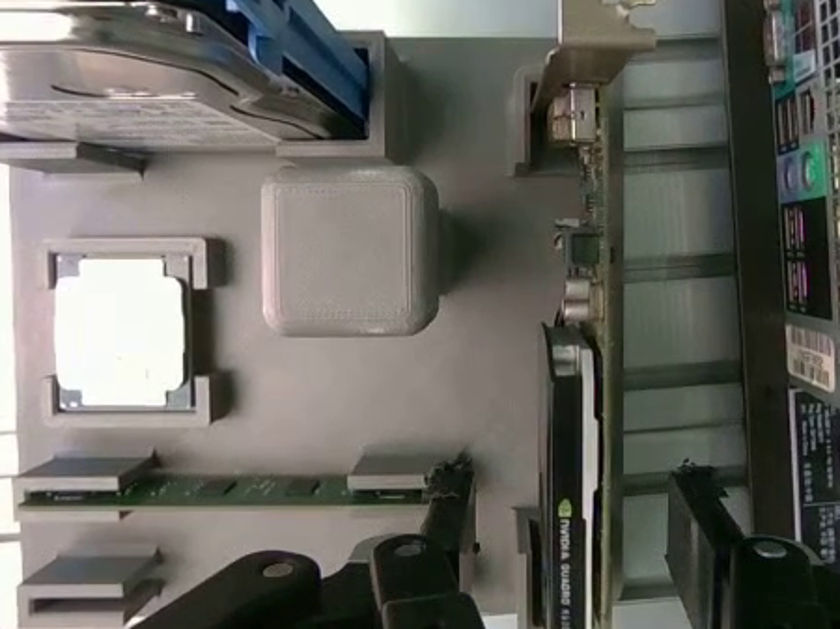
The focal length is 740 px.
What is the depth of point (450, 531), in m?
0.12
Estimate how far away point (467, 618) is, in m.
0.08
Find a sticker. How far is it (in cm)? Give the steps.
Position in the image: (809, 348)
Edges: (811, 329), (811, 383)
Size in pixels = 383 - 329 = 54 px
Real size ≈ 1.8 cm
Depth = focal length × real size / size in pixels = 740 × 1.8 / 54 = 24.7 cm
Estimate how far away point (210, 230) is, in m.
0.26
